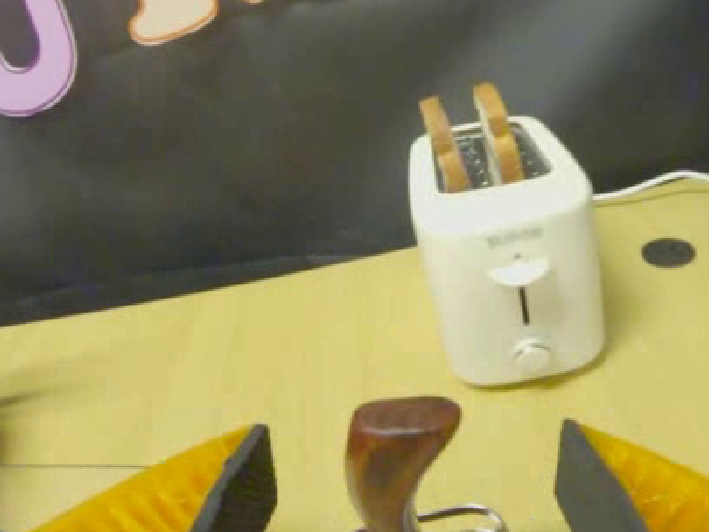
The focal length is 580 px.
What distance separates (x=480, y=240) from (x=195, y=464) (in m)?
0.26

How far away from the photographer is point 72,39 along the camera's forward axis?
0.63 metres

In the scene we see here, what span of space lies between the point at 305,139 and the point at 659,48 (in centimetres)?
45.6

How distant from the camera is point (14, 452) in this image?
0.47m

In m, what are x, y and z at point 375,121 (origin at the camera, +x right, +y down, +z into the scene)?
(0.024, -0.200, 0.671)

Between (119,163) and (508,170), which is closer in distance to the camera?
(508,170)

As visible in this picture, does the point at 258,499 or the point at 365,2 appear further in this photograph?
the point at 365,2

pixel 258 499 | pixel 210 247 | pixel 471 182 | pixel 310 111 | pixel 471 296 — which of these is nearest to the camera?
pixel 258 499

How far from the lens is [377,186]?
0.72m

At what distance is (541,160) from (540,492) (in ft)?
0.88

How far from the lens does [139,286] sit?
0.84 metres

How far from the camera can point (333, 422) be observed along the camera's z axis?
0.44 m

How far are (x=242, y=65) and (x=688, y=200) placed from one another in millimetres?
574

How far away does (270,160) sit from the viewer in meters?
0.71

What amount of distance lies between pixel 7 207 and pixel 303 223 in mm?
493

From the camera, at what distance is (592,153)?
2.051ft

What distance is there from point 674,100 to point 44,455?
0.83m

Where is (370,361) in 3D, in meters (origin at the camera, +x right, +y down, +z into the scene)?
(0.013, 0.097, 0.500)

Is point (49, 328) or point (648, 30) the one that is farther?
point (49, 328)

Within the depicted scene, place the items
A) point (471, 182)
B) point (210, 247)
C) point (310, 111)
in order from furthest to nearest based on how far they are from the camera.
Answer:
point (210, 247), point (310, 111), point (471, 182)

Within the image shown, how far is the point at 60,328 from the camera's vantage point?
69.7 centimetres

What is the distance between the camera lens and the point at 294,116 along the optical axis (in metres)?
0.68

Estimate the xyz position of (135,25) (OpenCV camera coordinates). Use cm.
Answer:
(-28.9, -33.5, 61.9)
